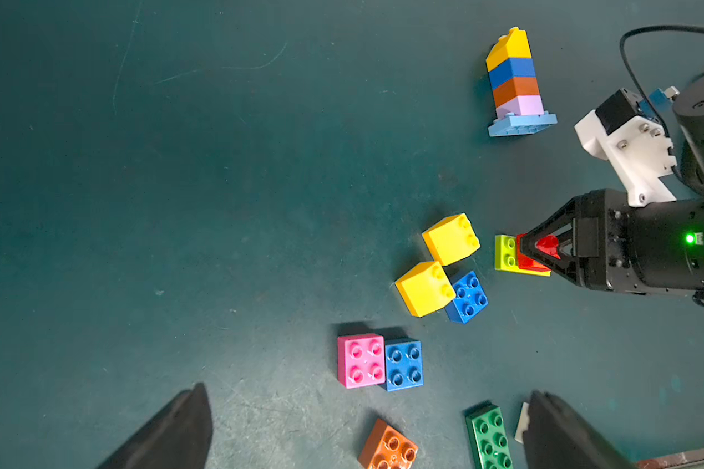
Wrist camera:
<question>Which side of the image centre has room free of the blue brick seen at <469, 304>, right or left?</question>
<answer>left</answer>
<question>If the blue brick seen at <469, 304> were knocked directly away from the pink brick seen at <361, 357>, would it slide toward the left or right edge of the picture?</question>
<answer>right</answer>
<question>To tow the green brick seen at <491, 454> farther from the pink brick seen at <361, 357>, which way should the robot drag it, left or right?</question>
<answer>right</answer>
